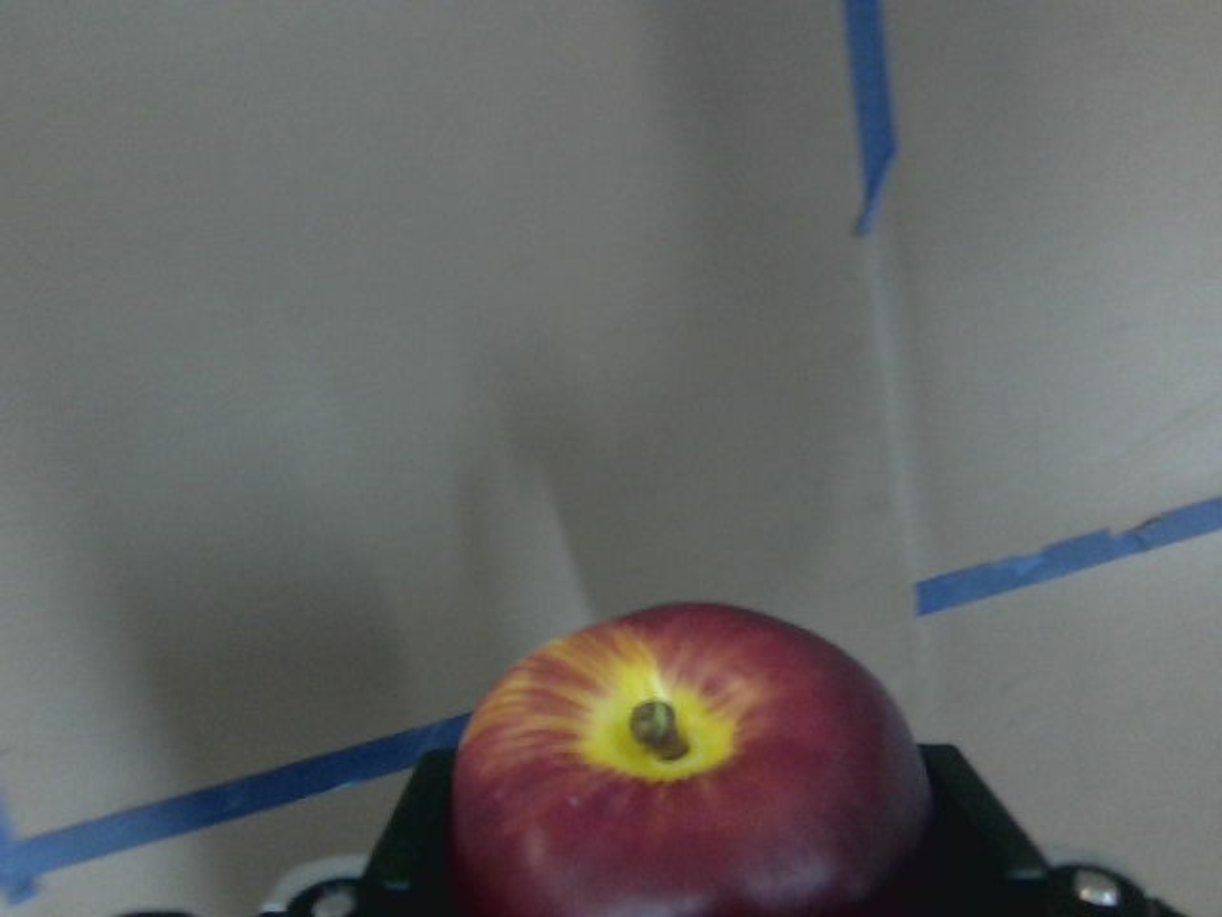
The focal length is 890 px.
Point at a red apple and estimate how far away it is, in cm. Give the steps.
Pixel: (684, 759)
Edges: (457, 760), (919, 760)
Span in pixels = 919 − 457 = 462 px
Real span ≈ 7.4 cm
Distance from the camera = focal length × real span / span in pixels = 890 × 7.4 / 462 = 14.3 cm
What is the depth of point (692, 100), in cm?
21.3
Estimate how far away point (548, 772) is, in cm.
13.4
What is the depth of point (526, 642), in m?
0.23
